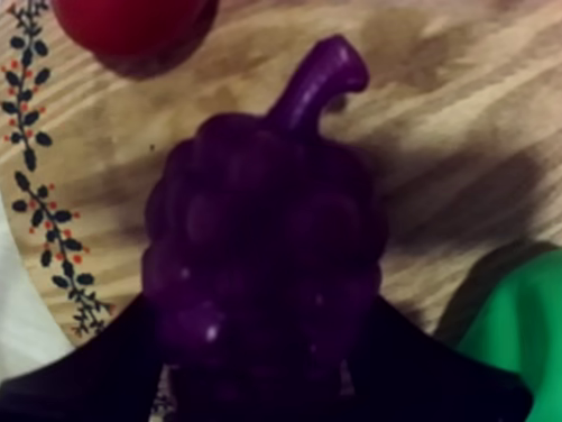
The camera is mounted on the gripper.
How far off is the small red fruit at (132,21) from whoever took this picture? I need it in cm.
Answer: 10.5 cm
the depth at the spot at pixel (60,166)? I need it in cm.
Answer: 14.9 cm
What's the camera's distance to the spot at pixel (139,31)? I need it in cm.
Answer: 10.9 cm
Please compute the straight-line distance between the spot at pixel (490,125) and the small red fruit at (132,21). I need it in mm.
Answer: 115 mm
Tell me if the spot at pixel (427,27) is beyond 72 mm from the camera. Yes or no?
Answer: Yes
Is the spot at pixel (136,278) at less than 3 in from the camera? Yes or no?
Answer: No
